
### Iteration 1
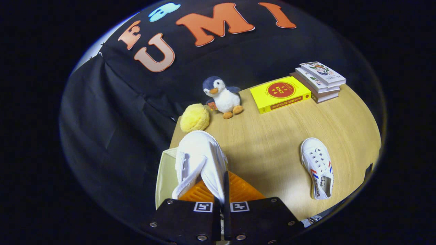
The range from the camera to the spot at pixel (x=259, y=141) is 15.2 inches.
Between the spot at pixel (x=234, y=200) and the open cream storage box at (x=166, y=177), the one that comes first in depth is the spot at pixel (x=234, y=200).
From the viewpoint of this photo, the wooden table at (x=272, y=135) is 14.7 inches away.
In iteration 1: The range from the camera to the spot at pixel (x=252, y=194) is 3.1 inches.

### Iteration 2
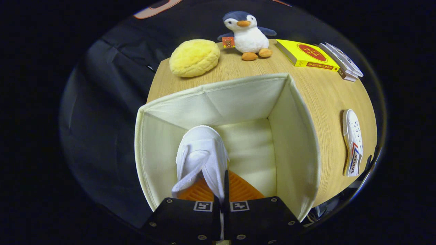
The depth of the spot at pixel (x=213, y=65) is 11.7 inches.
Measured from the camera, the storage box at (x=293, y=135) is 4.7 inches away.
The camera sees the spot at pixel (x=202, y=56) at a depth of 9.9 inches.

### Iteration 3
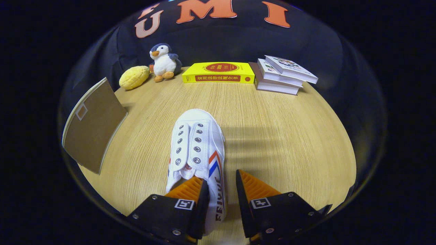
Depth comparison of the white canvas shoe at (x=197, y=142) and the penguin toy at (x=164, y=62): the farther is the penguin toy.
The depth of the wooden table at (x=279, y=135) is 8.8 inches.

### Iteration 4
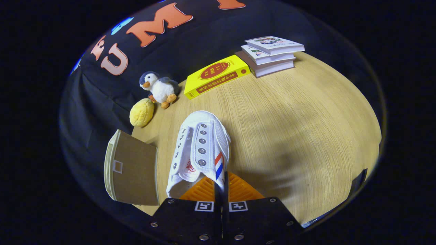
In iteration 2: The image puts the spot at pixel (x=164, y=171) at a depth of 5.8 inches.
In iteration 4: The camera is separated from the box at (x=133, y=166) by 9.2 inches.
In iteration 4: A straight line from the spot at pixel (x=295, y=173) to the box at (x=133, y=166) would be 16.0 inches long.
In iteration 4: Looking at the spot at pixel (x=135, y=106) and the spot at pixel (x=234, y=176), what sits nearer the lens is the spot at pixel (x=234, y=176).
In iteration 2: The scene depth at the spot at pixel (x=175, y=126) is 8.0 inches.
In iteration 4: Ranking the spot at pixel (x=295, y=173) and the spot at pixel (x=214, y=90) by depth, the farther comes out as the spot at pixel (x=214, y=90).
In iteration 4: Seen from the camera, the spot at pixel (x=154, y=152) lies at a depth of 13.5 inches.
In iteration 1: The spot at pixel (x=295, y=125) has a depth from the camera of 13.7 inches.
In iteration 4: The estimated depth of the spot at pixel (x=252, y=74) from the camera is 14.1 inches.
